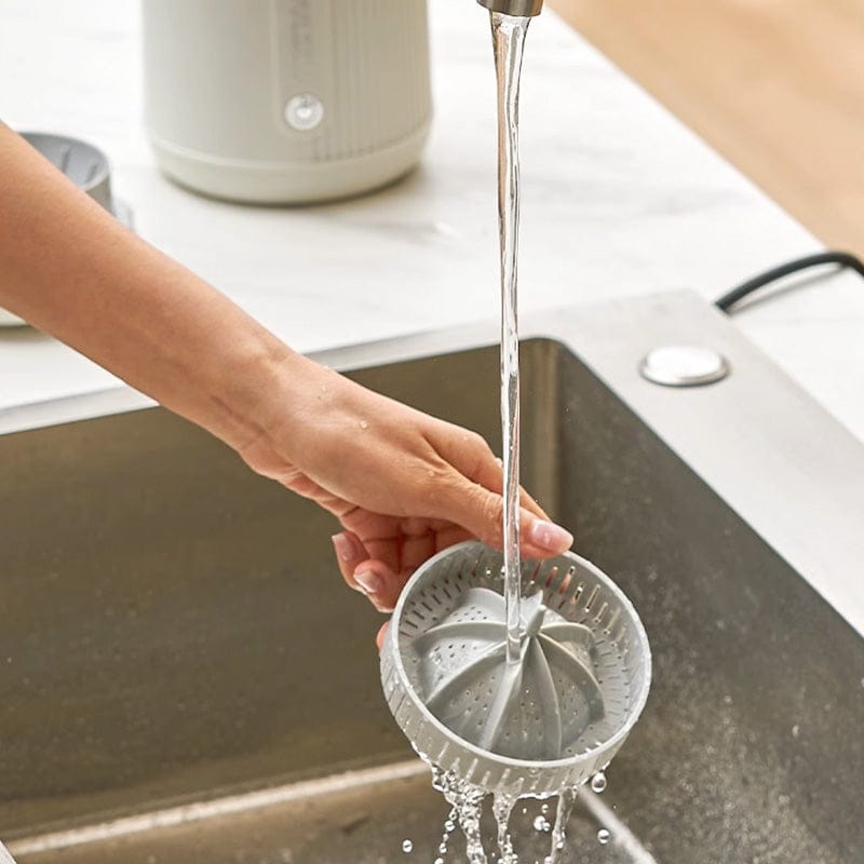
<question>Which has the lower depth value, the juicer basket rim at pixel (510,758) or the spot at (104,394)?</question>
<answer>The juicer basket rim at pixel (510,758).</answer>
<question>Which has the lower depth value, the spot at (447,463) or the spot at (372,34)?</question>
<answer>The spot at (447,463).</answer>
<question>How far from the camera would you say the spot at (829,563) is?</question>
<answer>About 1.22 m.</answer>
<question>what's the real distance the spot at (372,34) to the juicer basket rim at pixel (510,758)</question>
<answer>About 0.52 m.</answer>
